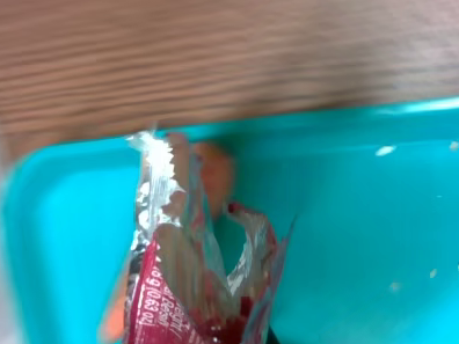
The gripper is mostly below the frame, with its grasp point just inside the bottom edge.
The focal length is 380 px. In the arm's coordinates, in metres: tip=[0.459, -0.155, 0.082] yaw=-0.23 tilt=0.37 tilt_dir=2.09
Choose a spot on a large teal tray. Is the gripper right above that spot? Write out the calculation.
Large teal tray: at (408, 332)
Going straight down, the gripper lands at: (288, 242)
Error right in the picture ≈ 0.055 m
Error up in the picture ≈ -0.037 m
Picture right, in the arm's axes = (cos(yaw), sin(yaw)) = (cos(-0.23), sin(-0.23)) = (0.974, -0.228)
Picture up, in the arm's axes = (-sin(yaw), cos(yaw)) = (0.228, 0.974)
Move = error right × picture right + error up × picture up = 0.055 × (0.974, -0.228) + (-0.037) × (0.228, 0.974) = (0.045, -0.049) m
Target = tip + move = (0.459, -0.155) + (0.045, -0.049) = (0.504, -0.204) m
Length of the move = √(0.045² + (-0.049)²) = 0.067 m
Lined up (within 0.02 m)? 0.067 ≥ 0.02, so no
